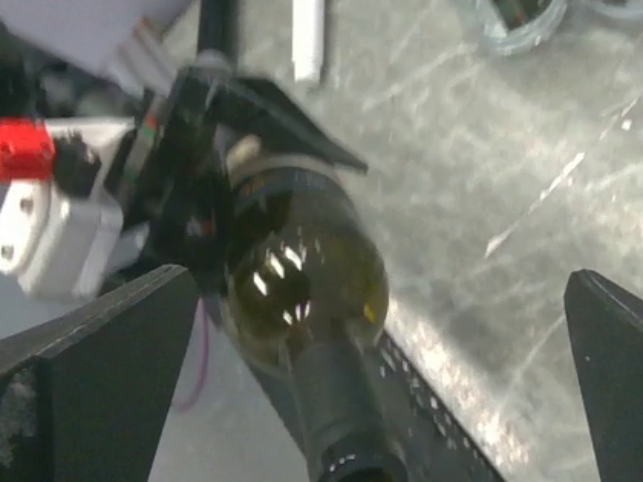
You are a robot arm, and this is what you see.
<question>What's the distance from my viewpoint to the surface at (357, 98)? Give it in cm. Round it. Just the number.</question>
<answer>64</answer>
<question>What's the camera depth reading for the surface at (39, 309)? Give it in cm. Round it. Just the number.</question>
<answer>81</answer>
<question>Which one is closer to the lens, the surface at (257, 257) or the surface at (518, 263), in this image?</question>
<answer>surface at (257, 257)</answer>
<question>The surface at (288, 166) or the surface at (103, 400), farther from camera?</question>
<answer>surface at (288, 166)</answer>
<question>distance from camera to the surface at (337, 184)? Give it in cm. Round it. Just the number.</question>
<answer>34</answer>
